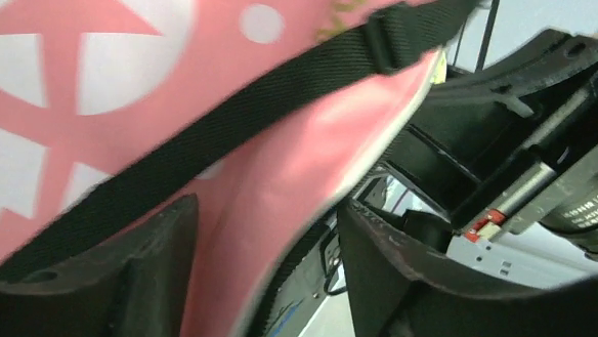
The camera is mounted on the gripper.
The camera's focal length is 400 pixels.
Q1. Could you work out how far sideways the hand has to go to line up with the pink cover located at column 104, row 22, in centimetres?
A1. Left: 6.9 cm.

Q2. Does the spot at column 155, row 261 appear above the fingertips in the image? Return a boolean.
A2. False.

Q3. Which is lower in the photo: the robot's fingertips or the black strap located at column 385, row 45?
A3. The robot's fingertips.

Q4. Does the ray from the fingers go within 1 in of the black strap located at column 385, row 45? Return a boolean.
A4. False

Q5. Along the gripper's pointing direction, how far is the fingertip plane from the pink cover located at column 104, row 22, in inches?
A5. 2.7 in.

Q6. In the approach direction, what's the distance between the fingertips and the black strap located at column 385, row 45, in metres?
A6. 0.028 m.

